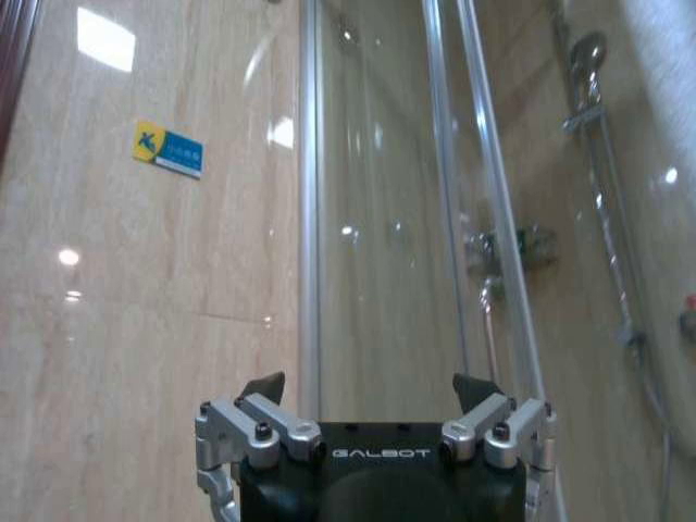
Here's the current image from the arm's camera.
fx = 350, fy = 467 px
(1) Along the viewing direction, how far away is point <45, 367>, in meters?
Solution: 0.496
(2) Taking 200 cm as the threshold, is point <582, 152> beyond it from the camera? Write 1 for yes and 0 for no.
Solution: 0
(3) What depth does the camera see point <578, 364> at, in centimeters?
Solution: 106.5
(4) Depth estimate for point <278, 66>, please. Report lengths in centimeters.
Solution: 88.0
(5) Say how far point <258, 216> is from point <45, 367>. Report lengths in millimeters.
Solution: 394
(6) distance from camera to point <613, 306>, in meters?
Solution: 1.017
